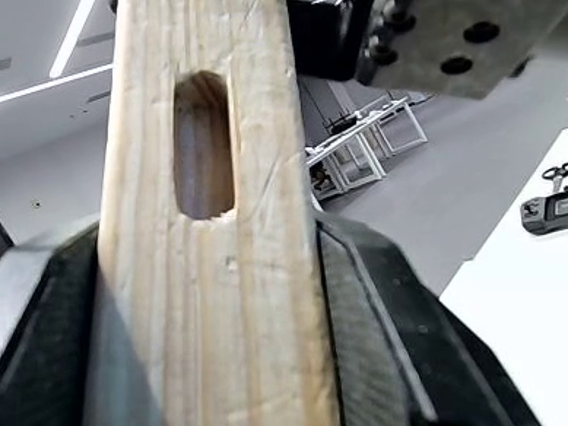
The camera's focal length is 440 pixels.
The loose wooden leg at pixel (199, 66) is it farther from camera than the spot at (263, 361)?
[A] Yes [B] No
[A] Yes
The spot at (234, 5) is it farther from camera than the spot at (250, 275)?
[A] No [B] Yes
[B] Yes
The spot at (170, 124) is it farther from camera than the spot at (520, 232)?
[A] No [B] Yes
[A] No
